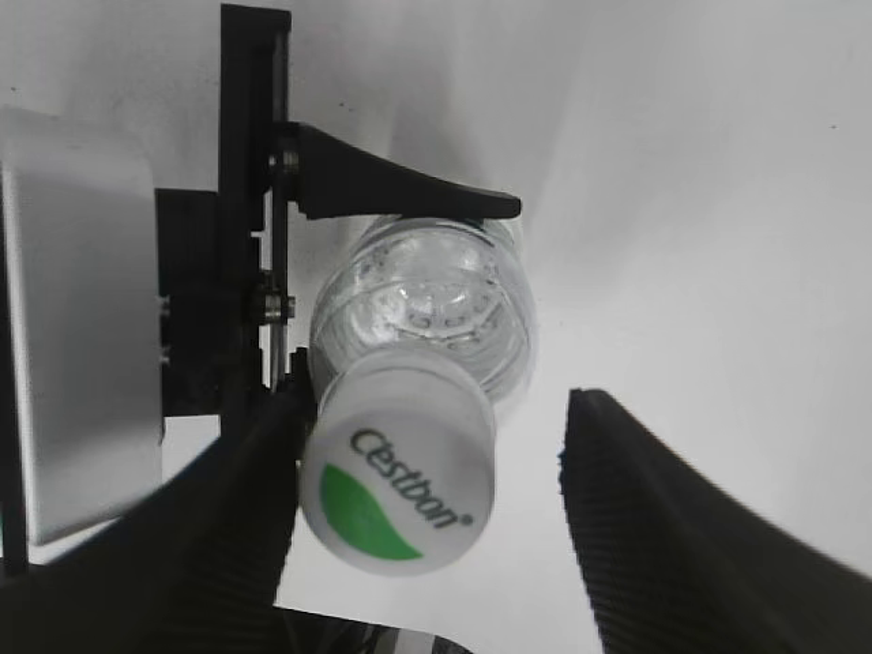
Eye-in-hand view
Could you estimate how far the white cap is from the fingertips of the gripper?

1.9 cm

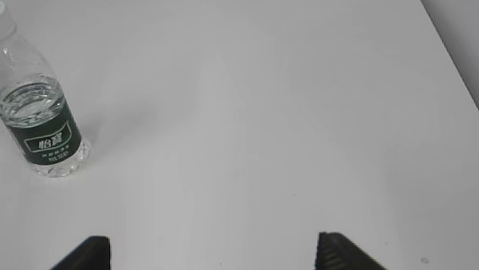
Could you estimate how far the bottle is from the fingertips of the gripper?

30.0 cm

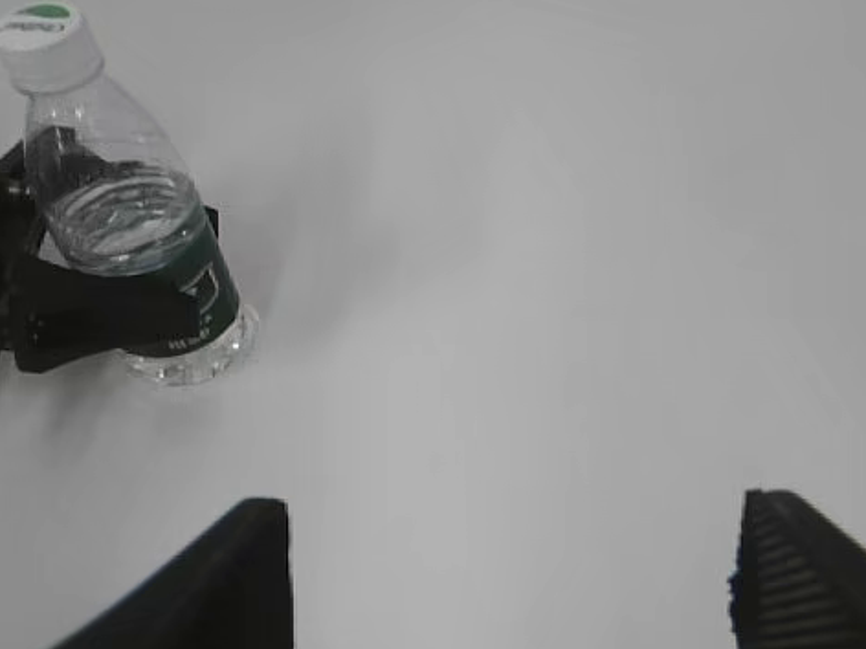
Could you estimate how far the bottle is from the fingertips of the gripper?

30.0 cm

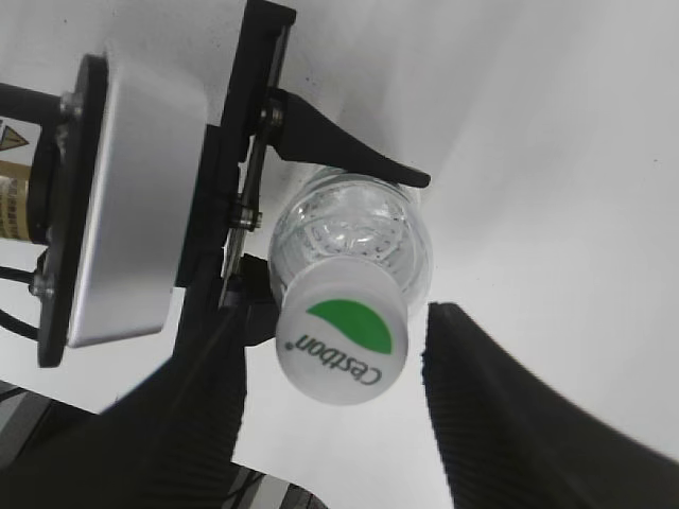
Could you estimate how far the white cap is from the fingertips of the gripper?

0.7 cm

